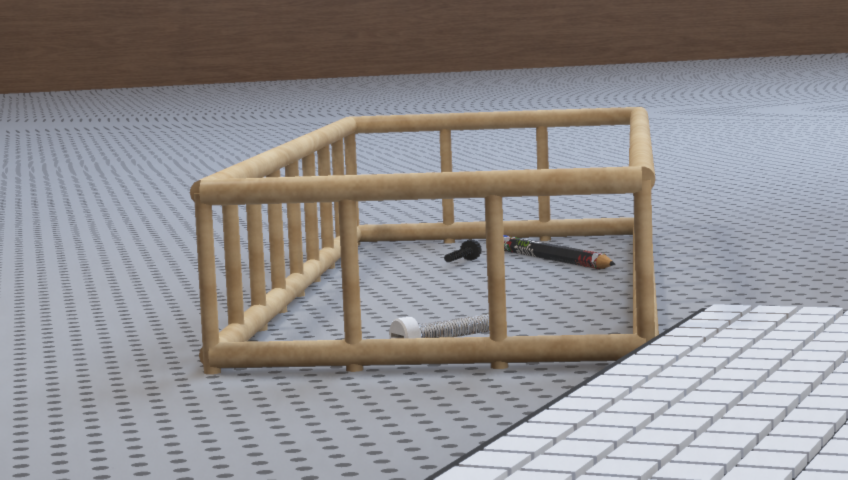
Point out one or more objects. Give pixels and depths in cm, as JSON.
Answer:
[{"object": "bolt", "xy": [438, 329], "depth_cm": 80.9}]

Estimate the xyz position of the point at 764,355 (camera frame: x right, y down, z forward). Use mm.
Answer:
(123, 42, 679)

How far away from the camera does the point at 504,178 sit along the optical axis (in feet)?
2.463

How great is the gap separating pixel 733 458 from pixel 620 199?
2.784 feet

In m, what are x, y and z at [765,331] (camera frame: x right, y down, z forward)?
(0.132, 0.035, 0.732)

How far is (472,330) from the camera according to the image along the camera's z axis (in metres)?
0.819

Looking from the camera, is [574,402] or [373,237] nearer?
[574,402]

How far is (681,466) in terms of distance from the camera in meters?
0.525

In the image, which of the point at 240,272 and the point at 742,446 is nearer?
the point at 742,446

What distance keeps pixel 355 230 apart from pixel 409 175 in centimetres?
3.2

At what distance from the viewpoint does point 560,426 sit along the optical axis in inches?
22.84

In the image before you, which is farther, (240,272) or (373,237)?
(373,237)

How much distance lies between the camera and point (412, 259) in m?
1.099

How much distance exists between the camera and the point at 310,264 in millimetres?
1005

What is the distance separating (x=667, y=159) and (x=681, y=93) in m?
1.116

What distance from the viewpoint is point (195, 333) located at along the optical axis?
2.874ft

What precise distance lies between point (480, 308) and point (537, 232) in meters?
0.249

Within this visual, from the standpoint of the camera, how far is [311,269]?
0.996m
